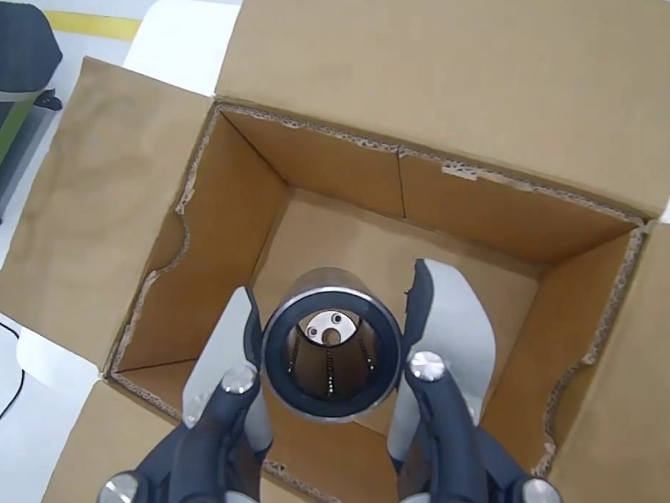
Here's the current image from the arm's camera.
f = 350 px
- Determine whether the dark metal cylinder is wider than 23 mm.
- Yes
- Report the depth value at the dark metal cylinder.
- Approximately 116 mm
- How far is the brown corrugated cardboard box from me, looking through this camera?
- Approximately 196 mm
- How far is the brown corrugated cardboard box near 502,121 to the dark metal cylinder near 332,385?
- Approximately 183 mm
